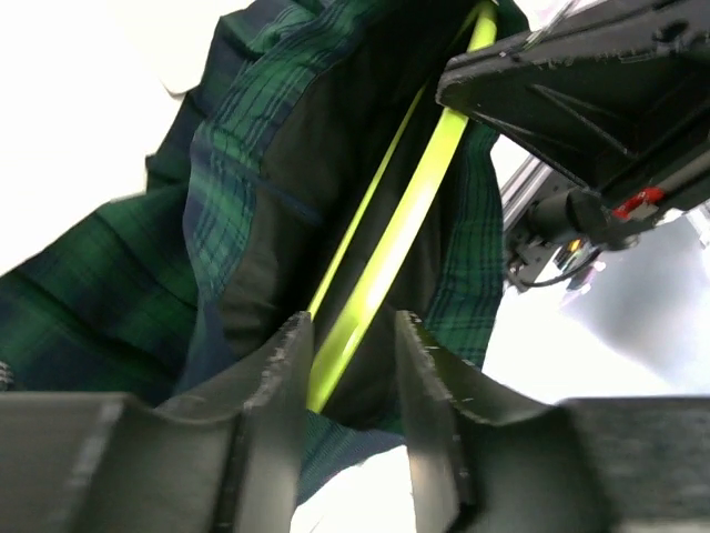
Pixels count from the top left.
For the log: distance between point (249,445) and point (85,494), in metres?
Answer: About 0.035m.
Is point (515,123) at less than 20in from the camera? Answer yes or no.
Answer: Yes.
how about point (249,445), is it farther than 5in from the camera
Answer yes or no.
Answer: No.
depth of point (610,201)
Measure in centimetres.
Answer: About 17.5cm.
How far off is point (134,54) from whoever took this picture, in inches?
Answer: About 16.3in.
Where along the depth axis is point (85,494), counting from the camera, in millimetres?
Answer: About 33mm.
